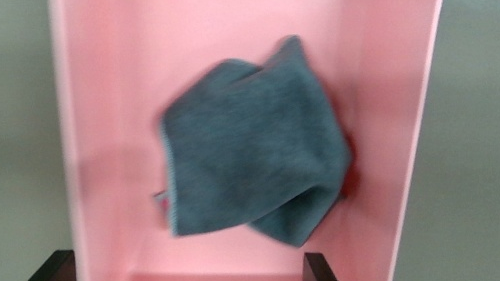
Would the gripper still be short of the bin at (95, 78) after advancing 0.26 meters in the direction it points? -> no
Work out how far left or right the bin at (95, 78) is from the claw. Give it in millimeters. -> Looks like 84 millimeters to the left.
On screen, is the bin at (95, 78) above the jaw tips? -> Yes.
